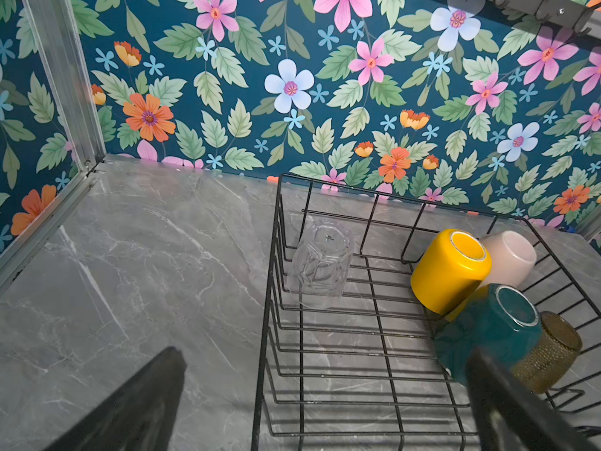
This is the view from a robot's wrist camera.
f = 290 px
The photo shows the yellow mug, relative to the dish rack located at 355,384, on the right.
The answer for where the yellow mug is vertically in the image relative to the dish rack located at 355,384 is up.
